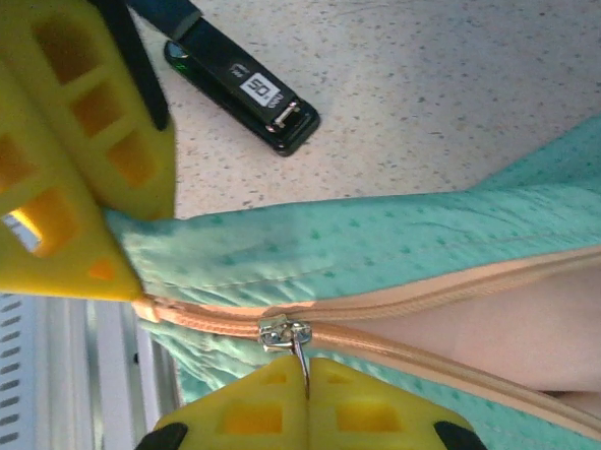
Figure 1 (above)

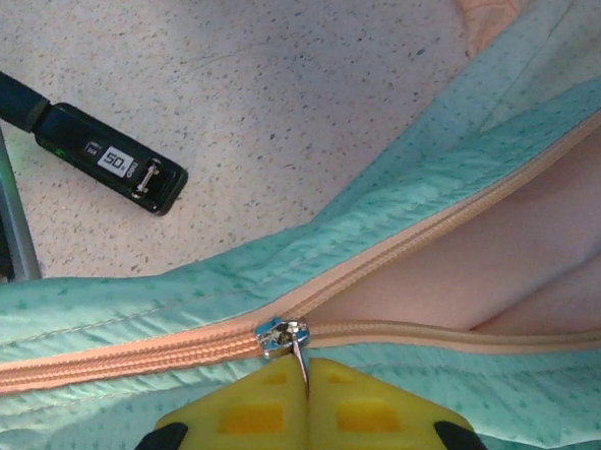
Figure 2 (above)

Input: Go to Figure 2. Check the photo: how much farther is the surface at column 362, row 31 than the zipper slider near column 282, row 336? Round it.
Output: ~16 cm
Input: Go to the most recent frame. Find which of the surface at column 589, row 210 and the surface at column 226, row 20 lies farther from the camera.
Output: The surface at column 226, row 20
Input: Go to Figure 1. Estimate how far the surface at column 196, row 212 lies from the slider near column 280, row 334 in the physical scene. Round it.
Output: ~19 cm
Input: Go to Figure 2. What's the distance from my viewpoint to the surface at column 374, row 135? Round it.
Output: ~24 cm
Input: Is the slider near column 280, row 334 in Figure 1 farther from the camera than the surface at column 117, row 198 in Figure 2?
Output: Nope
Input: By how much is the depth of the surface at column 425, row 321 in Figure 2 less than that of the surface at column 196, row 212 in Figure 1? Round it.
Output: 9 cm
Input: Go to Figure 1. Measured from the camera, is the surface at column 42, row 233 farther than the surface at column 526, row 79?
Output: Nope
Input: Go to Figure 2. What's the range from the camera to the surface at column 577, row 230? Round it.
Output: ~17 cm
